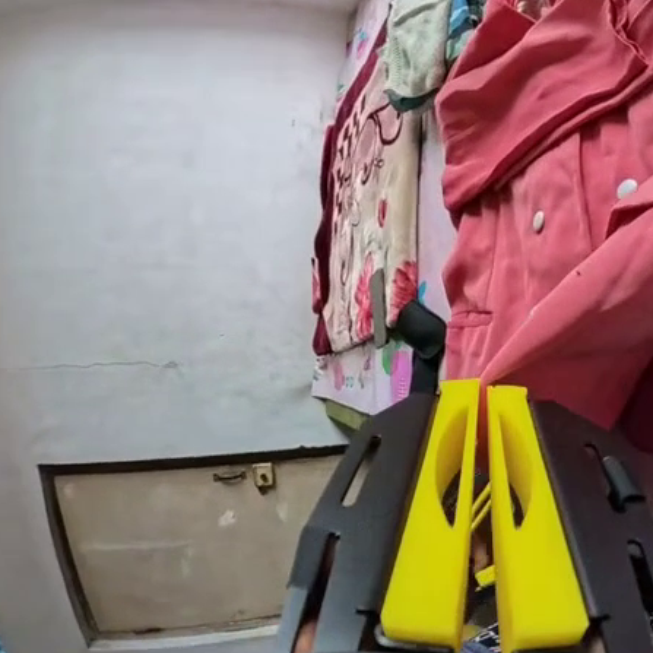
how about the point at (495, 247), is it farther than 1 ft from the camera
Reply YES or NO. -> YES.
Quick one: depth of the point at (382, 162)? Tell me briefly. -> About 4.3 ft.
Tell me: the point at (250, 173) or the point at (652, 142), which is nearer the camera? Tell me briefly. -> The point at (652, 142) is nearer the lens.
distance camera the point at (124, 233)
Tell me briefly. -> Depth: 7.2 ft.
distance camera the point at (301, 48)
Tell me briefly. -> About 8.0 ft from the camera.
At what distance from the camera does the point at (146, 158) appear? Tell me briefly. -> I'd estimate 7.3 ft.
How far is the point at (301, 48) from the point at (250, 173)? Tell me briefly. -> Straight line: 3.1 ft.
